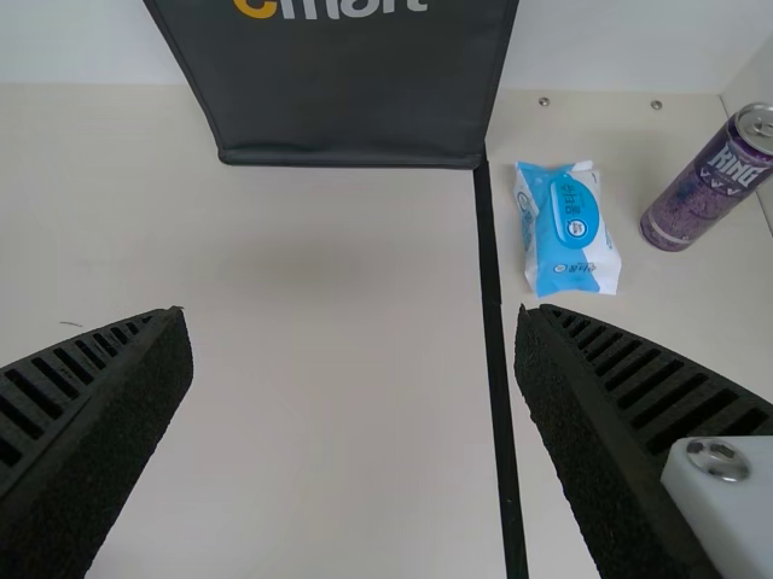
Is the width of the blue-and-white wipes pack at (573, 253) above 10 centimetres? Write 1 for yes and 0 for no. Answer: 0
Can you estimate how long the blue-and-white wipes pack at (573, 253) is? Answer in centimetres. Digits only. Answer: 12.4
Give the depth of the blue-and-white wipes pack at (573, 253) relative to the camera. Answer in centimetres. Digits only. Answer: 44.1
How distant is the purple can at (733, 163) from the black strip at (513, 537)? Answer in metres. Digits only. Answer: 0.353
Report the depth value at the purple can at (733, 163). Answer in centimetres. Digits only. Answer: 38.0
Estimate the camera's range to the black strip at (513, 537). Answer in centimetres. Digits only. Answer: 38.3
